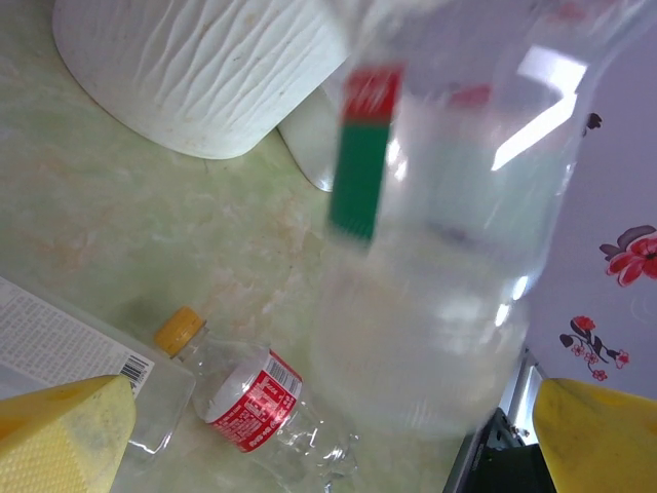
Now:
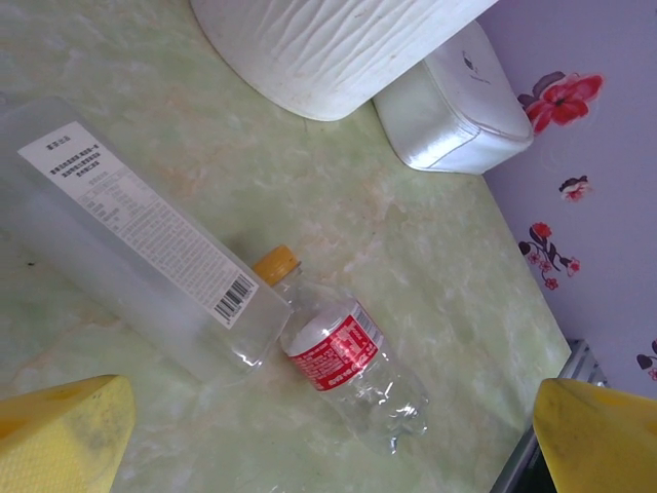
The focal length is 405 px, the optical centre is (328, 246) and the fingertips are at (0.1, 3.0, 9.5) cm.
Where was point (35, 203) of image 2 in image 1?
out of view
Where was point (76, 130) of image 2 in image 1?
out of view
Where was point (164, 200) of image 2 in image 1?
[30, 291]
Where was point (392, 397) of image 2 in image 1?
[318, 446]
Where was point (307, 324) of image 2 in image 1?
[226, 379]
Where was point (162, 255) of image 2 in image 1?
[30, 357]
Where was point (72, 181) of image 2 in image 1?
out of view
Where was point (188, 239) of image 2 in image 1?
[63, 331]
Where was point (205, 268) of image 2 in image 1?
[87, 359]
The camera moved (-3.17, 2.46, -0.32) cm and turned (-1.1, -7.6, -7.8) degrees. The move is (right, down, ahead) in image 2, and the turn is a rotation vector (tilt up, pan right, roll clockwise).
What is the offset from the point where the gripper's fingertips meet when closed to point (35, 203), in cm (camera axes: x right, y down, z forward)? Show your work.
Match in image 1: out of view, so can't triangulate
Depth ≈ 18.0 cm
Right of the camera ≈ -13.2 cm
Down from the camera ≈ -1.9 cm
From the fingertips = (right, down, depth) - fingertips = (-13.2, -1.9, 18.0) - (0.1, 3.0, 9.5) = (-13.3, -4.9, 8.5) cm
Is that point where the fingertips would close? no
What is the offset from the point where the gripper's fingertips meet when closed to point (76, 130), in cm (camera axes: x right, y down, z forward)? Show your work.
Match in image 1: out of view, so can't triangulate
Depth ≈ 19.6 cm
Right of the camera ≈ -12.4 cm
Down from the camera ≈ -5.6 cm
From the fingertips = (right, down, depth) - fingertips = (-12.4, -5.6, 19.6) - (0.1, 3.0, 9.5) = (-12.5, -8.6, 10.1) cm
Is that point where the fingertips would close? no
